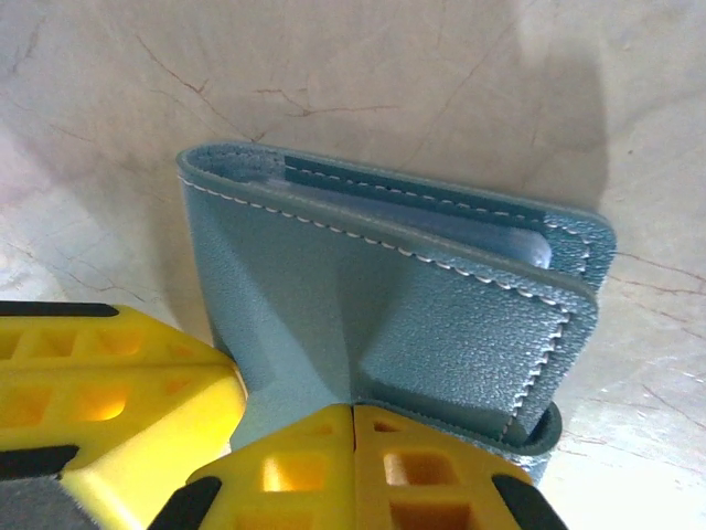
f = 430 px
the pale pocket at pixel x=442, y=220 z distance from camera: 7.3 cm
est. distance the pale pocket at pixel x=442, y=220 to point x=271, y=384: 5.7 cm
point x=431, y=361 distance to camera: 7.6 cm
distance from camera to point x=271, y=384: 10.2 cm
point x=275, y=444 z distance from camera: 7.3 cm
